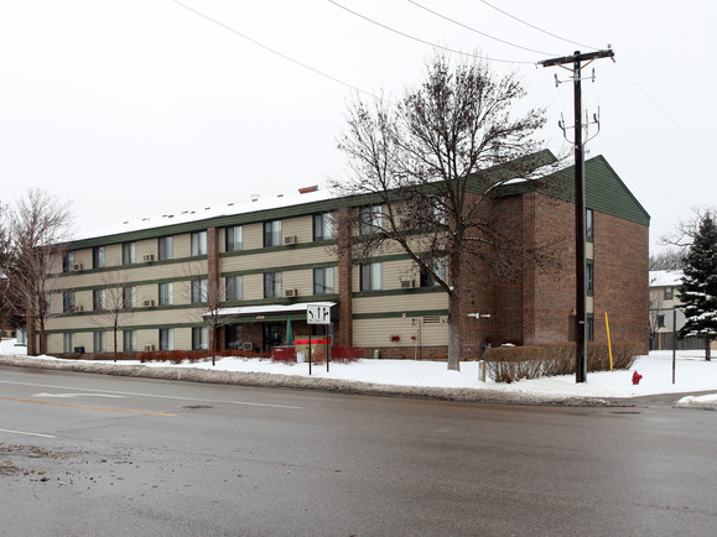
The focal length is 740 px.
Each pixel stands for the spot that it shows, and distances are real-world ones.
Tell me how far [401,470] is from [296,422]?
5.20m

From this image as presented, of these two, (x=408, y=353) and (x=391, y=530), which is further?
(x=408, y=353)

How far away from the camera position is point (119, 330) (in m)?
48.2

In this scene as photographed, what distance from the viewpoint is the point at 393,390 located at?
851 inches

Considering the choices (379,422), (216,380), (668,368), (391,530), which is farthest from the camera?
(668,368)

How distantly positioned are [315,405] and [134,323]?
33323mm

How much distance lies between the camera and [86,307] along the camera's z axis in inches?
1968

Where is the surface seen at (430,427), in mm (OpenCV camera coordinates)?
(1261, 2795, 12947)

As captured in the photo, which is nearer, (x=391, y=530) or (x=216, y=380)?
(x=391, y=530)

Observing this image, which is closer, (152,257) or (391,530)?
(391,530)

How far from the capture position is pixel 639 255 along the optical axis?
41515 mm

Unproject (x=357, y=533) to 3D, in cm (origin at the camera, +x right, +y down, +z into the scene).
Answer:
(-1, 223, 618)

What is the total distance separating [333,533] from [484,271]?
28259mm

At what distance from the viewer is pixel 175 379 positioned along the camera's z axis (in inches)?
1078

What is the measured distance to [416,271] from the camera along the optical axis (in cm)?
3510

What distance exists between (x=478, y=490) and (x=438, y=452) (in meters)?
2.48

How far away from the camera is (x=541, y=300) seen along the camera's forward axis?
3358cm

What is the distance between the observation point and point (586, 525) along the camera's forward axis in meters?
6.33

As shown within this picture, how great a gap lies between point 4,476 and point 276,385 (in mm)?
15828

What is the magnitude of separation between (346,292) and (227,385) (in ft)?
44.2

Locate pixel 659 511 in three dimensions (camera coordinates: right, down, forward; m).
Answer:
(2.75, 2.22, 6.77)

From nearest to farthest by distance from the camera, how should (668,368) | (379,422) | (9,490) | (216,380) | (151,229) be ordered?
(9,490)
(379,422)
(216,380)
(668,368)
(151,229)

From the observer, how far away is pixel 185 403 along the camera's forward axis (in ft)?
57.4
